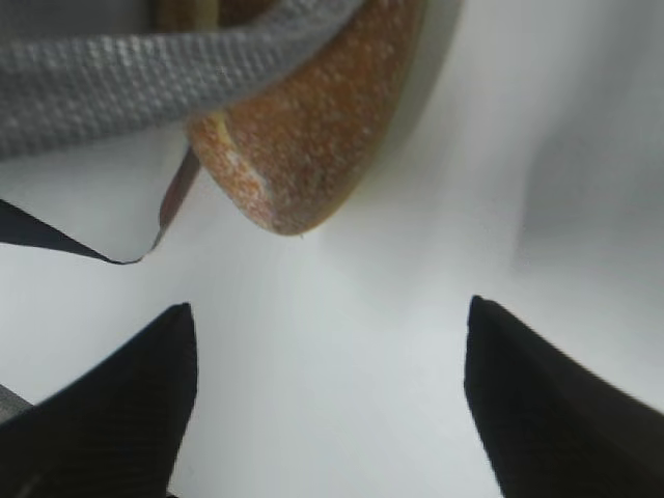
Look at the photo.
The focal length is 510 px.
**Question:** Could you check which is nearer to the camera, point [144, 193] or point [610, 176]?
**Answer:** Pretty sure it's point [610, 176].

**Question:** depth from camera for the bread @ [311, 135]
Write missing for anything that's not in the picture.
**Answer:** Roughly 11.9cm.

